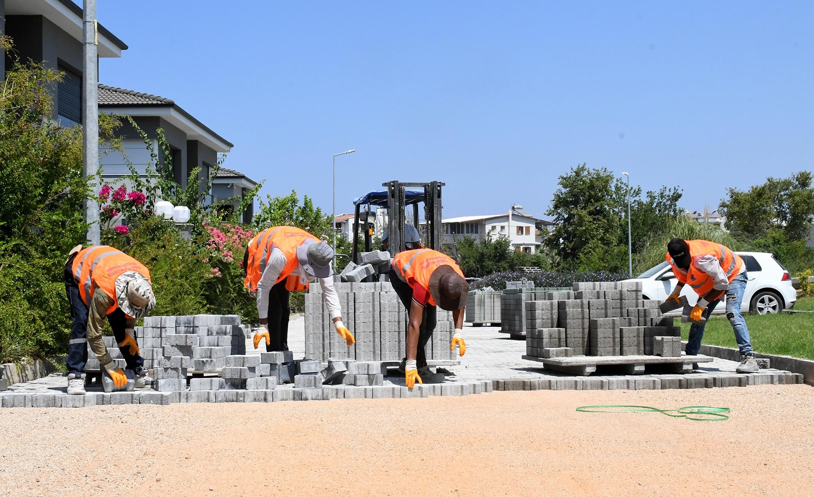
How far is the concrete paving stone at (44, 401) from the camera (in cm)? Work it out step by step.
Opposite edges: (31, 400), (62, 400)
Real size ≈ 30.8 cm
Size in pixels = 62 − 31 = 31 px
Focal length ≈ 790 px
Depth = focal length × real size / size in pixels = 790 × 30.8 / 31 = 784.9 cm
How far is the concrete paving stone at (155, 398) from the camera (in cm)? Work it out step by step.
Opposite edges: (139, 398), (171, 399)
Real size ≈ 32.2 cm
Size in pixels = √((171 − 139)² + (399 − 398)²) = 32 px
Depth = focal length × real size / size in pixels = 790 × 32.2 / 32 = 794.9 cm
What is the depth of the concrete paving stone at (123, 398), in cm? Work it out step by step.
Opposite edges: (108, 398), (139, 397)
Real size ≈ 31.0 cm
Size in pixels = √((139 − 108)² + (398 − 397)²) = 31 px
Depth = focal length × real size / size in pixels = 790 × 31.0 / 31 = 790.0 cm
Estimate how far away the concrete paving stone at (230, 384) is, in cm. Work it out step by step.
Opposite edges: (219, 383), (246, 384)
Real size ≈ 28.7 cm
Size in pixels = √((246 − 219)² + (384 − 383)²) = 27 px
Depth = focal length × real size / size in pixels = 790 × 28.7 / 27 = 839.7 cm
